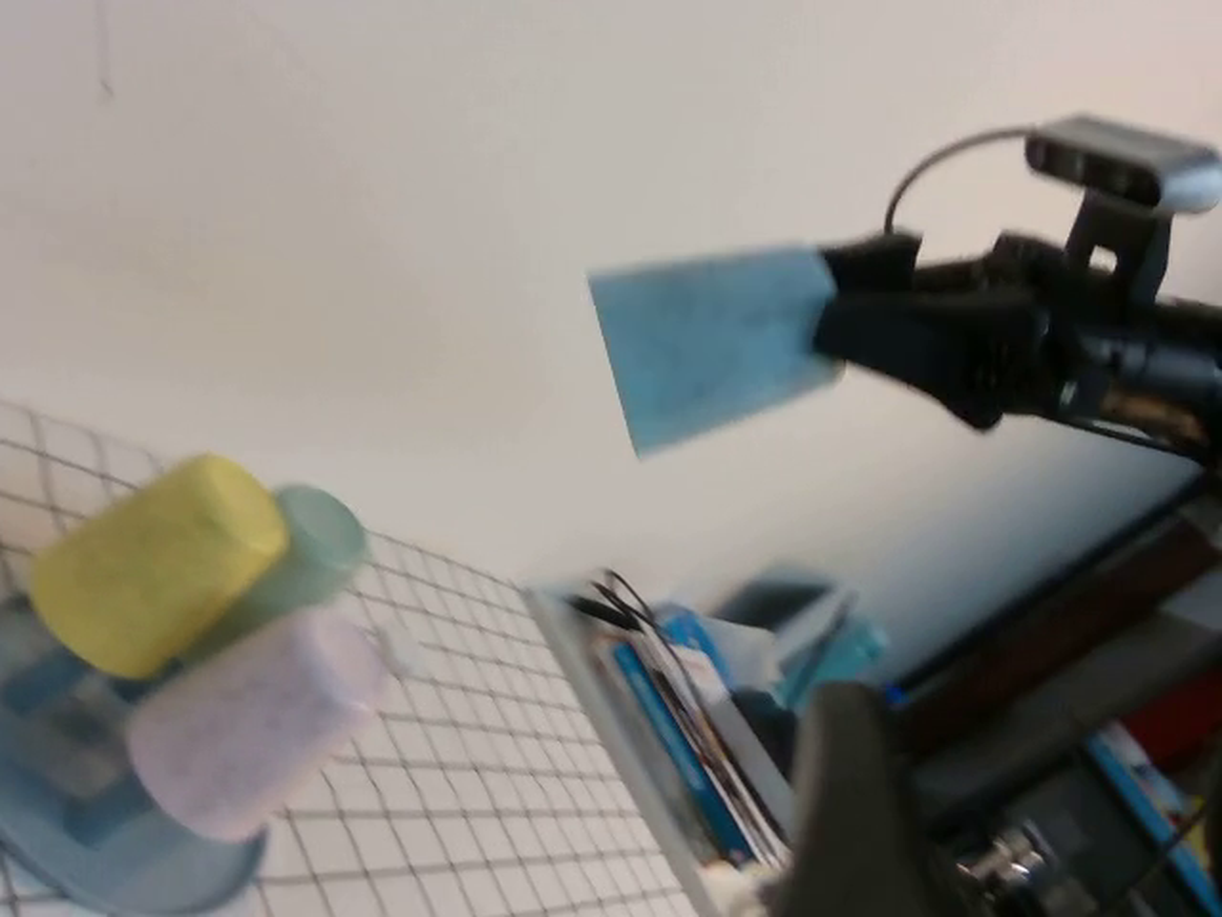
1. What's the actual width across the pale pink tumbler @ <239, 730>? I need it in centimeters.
6.0
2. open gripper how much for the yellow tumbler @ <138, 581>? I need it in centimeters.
6.1
